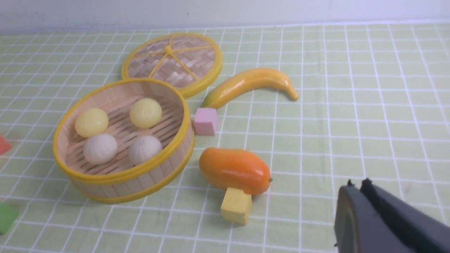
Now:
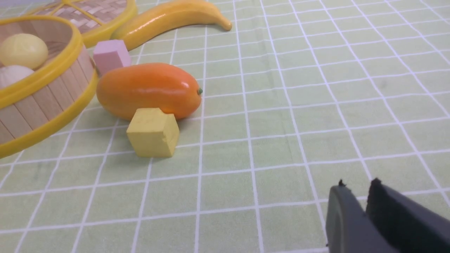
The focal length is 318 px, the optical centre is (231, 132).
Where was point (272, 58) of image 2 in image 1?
[326, 142]
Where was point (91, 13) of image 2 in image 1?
[188, 67]
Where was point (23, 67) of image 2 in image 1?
[152, 139]
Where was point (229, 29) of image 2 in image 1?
[295, 100]
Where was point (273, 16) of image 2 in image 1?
[334, 90]
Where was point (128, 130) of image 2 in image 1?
[222, 207]
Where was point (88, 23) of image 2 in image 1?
[186, 76]
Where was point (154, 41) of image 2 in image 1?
[234, 101]
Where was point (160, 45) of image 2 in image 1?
[239, 107]
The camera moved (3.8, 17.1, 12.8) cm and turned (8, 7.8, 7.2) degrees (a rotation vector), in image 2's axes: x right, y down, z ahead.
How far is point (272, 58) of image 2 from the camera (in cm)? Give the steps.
In image 1: (326, 142)
Lens distortion: small
Without the rotation = (326, 142) rotated by (-8, -7.8, -7.2) degrees = (285, 177)
Shift in y = 177 - 58 = 119 px
Pixels from centre = 177 - 132 = 45 px
Depth = (focal length * move down - pixels from centre * move ahead) / shift = (318 * 17.1 - 45 * 12.8) / 119 = (5437.8 - 576) / 119 = 4861.8 / 119 = 40.9 cm
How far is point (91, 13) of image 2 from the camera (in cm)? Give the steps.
In image 1: (188, 67)
Lens distortion: small
Without the rotation = (188, 67) rotated by (-8, -7.8, -7.2) degrees = (139, 120)
Shift in y = 120 - 13 = 107 px
Pixels from centre = 120 - 132 = -12 px
Depth = (focal length * move down - pixels from centre * move ahead) / shift = (318 * 17.1 - (-12) * 12.8) / 107 = (5437.8 - (-153.6)) / 107 = 5591.4 / 107 = 52.3 cm
